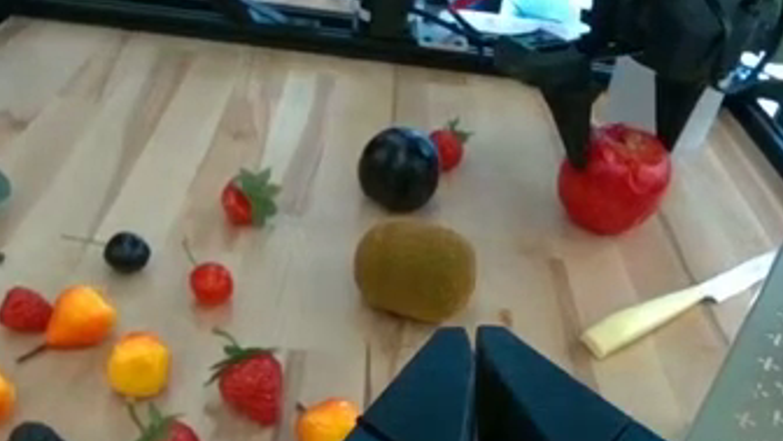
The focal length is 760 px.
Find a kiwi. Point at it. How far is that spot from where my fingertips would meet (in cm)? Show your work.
Where the fingertips would meet: pixel (488, 366), depth ≈ 10.9 cm
Kiwi: pixel (415, 257), depth ≈ 43.2 cm
Forward = object depth − fingertip depth = 43.2 − 10.9 = 32.3 cm
Right of the fingertips ≈ -1.0 cm
Down from the fingertips ≈ -0.6 cm
Total distance = √(forward² + right² + down²) = √(32.3² + (-1.0)² + (-0.6)²) = 32.3 cm
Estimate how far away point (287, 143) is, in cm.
60.1
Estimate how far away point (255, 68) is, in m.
0.703
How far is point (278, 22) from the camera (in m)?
0.747
